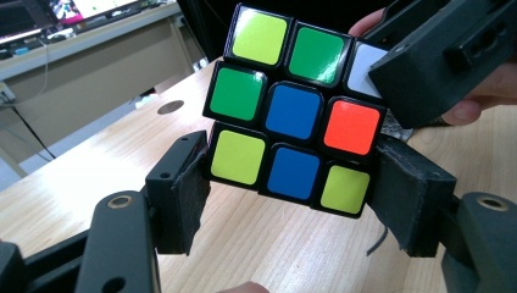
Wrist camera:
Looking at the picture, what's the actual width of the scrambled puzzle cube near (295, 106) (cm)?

around 5.5 centimeters

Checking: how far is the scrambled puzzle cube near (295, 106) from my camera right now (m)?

around 0.082 meters

